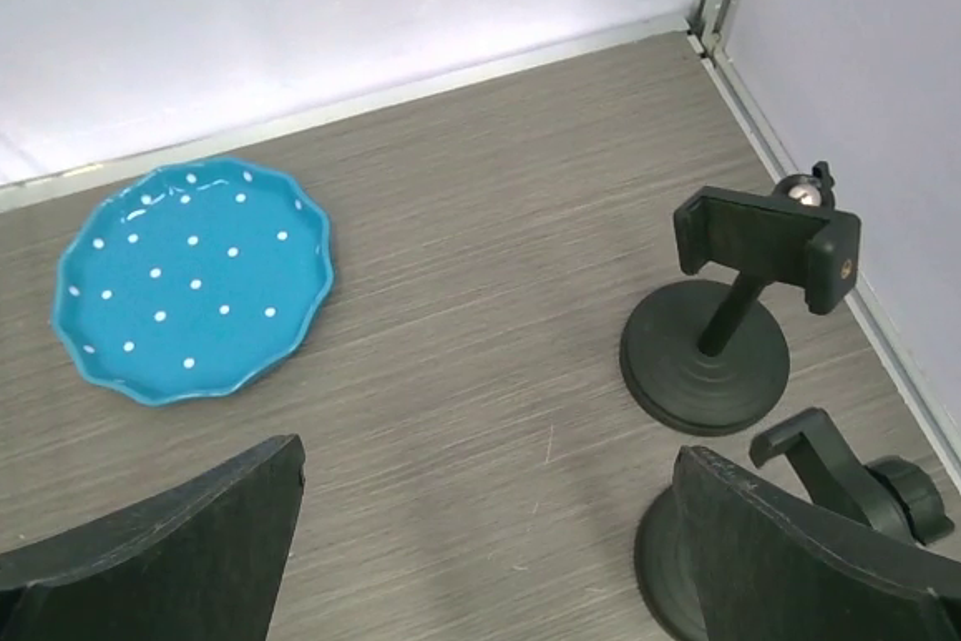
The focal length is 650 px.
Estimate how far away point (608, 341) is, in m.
0.45
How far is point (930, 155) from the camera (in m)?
0.41
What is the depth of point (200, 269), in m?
0.47
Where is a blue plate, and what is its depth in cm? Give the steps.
Position in the image: (193, 283)
Opposite edges: (72, 355), (317, 206)
Span in the image = sqrt((317 - 72)^2 + (355 - 206)^2) = 287 px
Physical span: about 19.3 cm
Depth = focal length * physical span / span in the image = 650 * 19.3 / 287 = 43.7 cm
